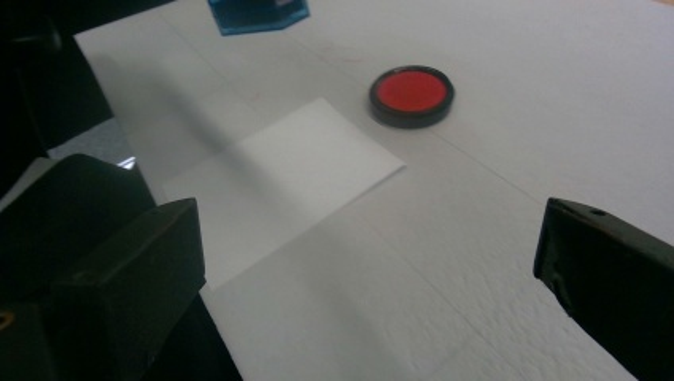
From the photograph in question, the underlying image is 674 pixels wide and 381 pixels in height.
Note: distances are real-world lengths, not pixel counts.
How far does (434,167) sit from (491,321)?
0.109 meters

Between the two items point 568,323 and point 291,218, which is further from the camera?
point 291,218

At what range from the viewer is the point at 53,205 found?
280 millimetres

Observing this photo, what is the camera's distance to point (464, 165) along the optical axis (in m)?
0.243

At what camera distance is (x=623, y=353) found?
0.074 metres

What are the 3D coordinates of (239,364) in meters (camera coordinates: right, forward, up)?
(-0.050, 0.178, -0.090)

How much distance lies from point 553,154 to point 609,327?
196mm

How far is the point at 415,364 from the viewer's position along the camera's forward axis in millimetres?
169

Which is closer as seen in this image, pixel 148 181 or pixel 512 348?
pixel 512 348

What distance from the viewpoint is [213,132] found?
29.7 centimetres

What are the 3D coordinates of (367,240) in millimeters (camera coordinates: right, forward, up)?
(20, 215, -31)

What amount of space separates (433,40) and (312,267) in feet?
0.888

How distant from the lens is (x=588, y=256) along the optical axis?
0.080 m

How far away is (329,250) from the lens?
21.4 cm

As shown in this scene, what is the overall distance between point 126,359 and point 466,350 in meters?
0.161

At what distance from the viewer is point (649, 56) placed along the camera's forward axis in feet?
0.979

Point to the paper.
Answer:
(294, 170)

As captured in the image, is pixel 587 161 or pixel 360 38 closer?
pixel 587 161
